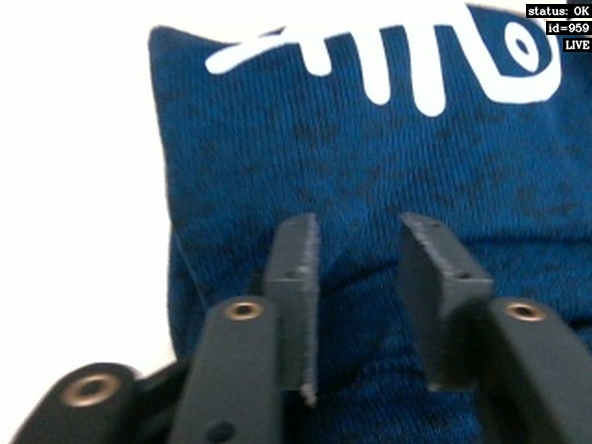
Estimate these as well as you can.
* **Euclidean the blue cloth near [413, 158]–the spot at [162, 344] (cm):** 10.6
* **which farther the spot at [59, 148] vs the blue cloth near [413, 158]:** spot at [59, 148]
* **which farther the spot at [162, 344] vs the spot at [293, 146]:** spot at [162, 344]
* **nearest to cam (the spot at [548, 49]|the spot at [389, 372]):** spot at [389, 372]
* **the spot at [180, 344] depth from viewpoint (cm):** 12.3
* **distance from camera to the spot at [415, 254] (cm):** 8.9
